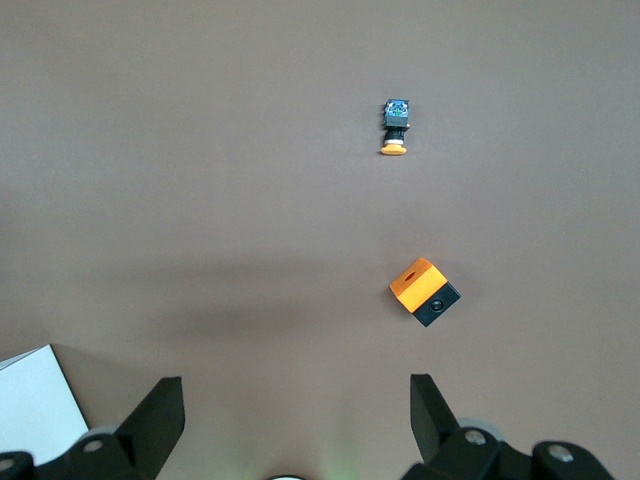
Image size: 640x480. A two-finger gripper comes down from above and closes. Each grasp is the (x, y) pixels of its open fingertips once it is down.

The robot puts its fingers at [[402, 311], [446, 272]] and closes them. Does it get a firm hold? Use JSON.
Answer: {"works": true}

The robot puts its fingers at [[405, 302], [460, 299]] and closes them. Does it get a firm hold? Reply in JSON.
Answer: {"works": false, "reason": "finger_hits_object"}

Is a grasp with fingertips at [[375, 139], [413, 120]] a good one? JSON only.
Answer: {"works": true}

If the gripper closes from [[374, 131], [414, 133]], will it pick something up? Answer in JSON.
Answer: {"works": true}

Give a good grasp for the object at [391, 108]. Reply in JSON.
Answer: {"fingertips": [[376, 127], [412, 130]]}

